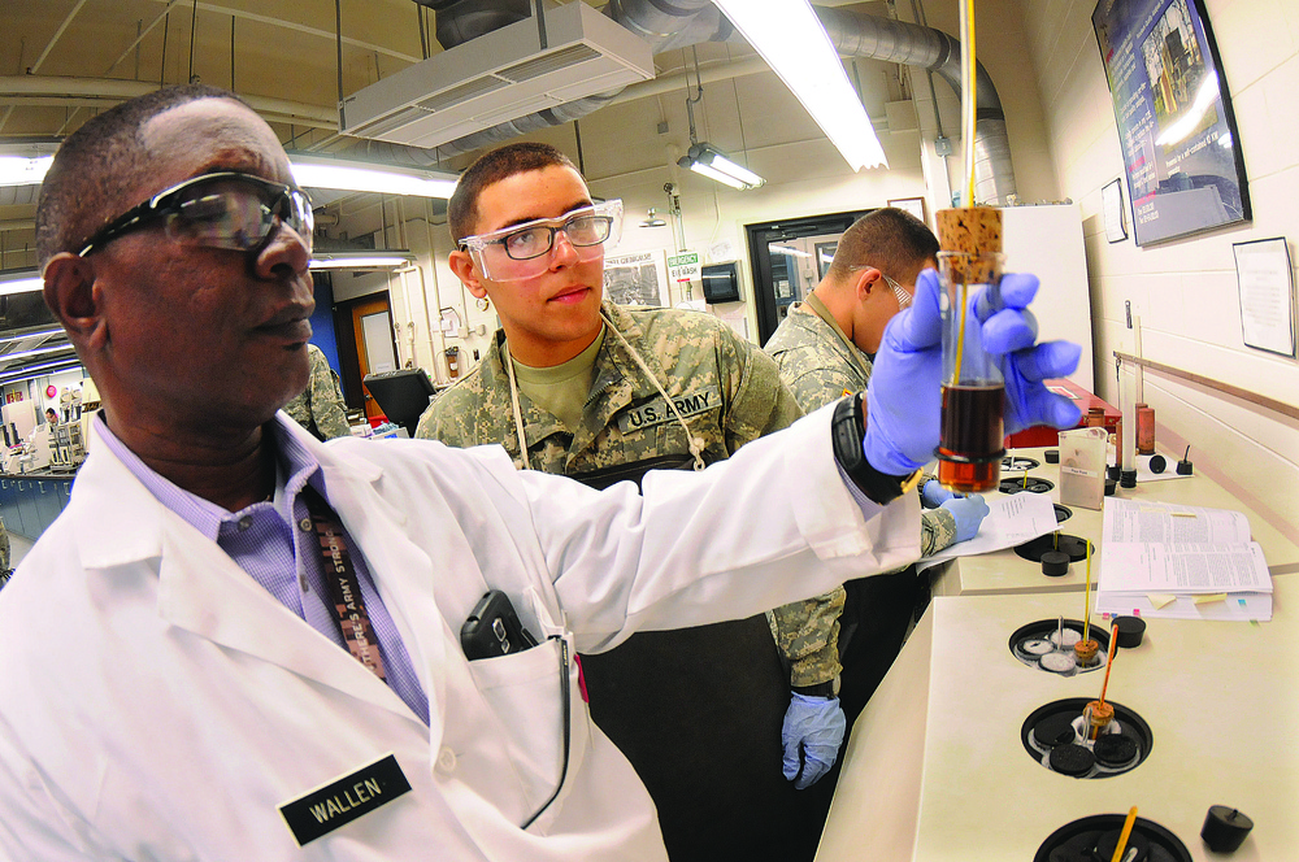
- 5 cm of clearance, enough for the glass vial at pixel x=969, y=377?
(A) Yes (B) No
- A
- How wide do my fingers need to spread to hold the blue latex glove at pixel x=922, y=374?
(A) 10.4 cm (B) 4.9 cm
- A
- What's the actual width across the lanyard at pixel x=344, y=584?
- 1.9 cm.
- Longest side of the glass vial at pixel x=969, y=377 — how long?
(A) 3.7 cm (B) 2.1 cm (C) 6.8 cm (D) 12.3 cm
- D
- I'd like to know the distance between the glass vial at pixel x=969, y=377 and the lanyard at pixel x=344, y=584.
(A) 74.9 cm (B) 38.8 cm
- B
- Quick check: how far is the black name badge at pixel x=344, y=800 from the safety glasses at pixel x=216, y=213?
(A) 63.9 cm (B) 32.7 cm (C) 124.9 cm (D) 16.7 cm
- B
